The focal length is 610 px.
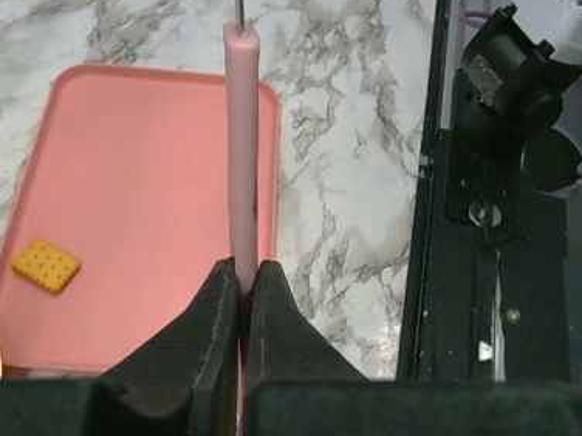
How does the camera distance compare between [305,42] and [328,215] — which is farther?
[305,42]

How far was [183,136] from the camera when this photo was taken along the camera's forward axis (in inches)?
22.55

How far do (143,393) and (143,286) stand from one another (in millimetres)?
429

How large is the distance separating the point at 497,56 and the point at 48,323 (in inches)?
16.47

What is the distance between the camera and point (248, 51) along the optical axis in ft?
0.354

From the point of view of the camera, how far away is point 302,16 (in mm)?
689

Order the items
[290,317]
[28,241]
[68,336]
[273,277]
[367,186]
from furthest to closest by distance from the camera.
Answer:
[367,186] → [28,241] → [68,336] → [273,277] → [290,317]

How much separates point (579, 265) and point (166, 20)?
48.7 cm

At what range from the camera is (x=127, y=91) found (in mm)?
594

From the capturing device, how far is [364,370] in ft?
1.569

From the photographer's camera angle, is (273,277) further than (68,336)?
No

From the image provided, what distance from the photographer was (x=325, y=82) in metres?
0.637

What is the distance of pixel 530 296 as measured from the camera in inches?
20.82

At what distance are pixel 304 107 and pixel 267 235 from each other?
15.8 cm

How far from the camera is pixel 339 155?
58.8 centimetres

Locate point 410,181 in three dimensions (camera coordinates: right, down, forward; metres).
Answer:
(0.114, -0.035, 0.581)

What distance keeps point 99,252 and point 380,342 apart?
0.240m

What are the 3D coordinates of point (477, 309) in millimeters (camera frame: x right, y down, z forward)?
(157, 77, 517)

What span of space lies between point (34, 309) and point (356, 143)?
32.8cm

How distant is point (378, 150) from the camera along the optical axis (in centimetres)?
59.6

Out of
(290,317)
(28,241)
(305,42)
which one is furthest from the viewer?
(305,42)

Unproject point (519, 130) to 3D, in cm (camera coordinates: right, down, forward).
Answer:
(19.9, -7.7, 53.0)

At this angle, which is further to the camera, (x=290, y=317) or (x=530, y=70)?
(x=530, y=70)
